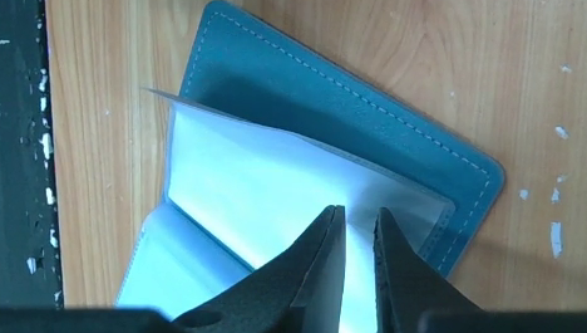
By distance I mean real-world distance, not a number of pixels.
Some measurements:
- How long would a straight line from the spot at pixel (158,241) to the spot at pixel (512,218) be?
- 12.2 cm
- Which one is closer up, the spot at pixel (70,62) or the spot at pixel (158,241)?
- the spot at pixel (158,241)
- Need depth of the spot at pixel (512,218) from the camera.
- 13.1 cm
